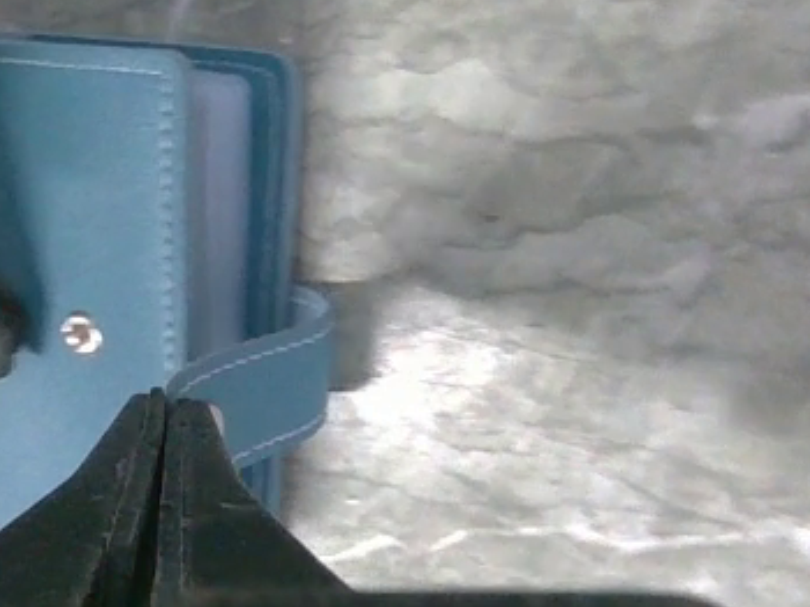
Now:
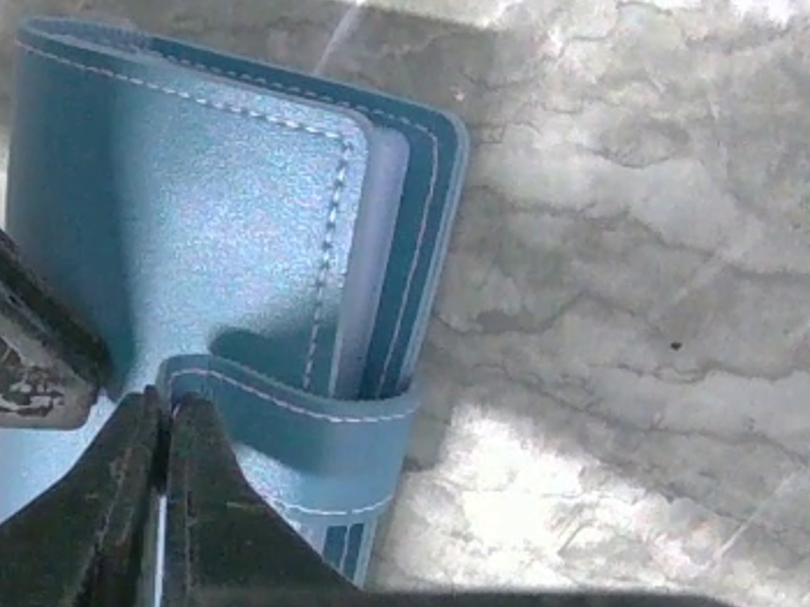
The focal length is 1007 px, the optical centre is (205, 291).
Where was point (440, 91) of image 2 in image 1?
[270, 38]
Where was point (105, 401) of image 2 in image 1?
[26, 350]
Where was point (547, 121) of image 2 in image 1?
[358, 47]
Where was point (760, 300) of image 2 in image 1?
[546, 165]
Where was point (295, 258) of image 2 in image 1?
[161, 187]
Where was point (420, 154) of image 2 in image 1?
[259, 91]
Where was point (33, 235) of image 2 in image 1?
out of view
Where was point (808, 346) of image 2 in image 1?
[590, 197]
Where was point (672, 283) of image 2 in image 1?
[477, 165]
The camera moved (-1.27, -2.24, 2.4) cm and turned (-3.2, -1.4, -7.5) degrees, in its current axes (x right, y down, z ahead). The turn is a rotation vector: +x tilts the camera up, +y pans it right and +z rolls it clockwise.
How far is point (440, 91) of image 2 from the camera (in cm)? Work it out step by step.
In image 1: (270, 38)
Lens distortion: small
Without the rotation = (270, 38) rotated by (3.2, 1.4, 7.5) degrees = (333, -11)
Disparity in x = 333 − 440 = -107 px
Pixels from centre = 333 − 205 = 128 px
Depth = (focal length × move right − pixels from centre × move ahead) / disparity = (1007 × (-1.27) − 128 × 2.4) / (-107) = (-1278.89 − 307.2) / (-107) = -1586.09 / (-107) = 14.8 cm
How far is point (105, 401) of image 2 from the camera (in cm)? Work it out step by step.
In image 1: (26, 350)
Lens distortion: small
Without the rotation = (26, 350) rotated by (3.2, 1.4, 7.5) degrees = (49, 272)
Disparity in y = 272 − 401 = -129 px
Pixels from centre = 272 − 291 = -19 px
Depth = (focal length × move down − pixels from centre × move ahead) / disparity = (1007 × (-2.24) − (-19) × 2.4) / (-129) = (-2255.68 − (-45.6)) / (-129) = -2210.08 / (-129) = 17.1 cm
